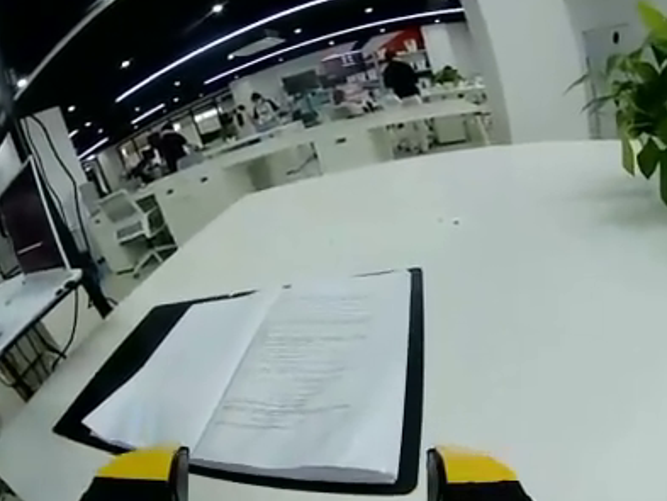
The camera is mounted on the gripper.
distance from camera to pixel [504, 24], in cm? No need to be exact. 205 cm.
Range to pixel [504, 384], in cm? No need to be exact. 27 cm.
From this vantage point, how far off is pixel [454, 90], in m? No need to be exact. 4.43 m.
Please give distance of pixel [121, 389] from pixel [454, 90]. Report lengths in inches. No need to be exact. 201 in.
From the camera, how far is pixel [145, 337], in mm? 522 mm.
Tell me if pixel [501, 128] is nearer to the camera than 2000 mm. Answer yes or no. No.
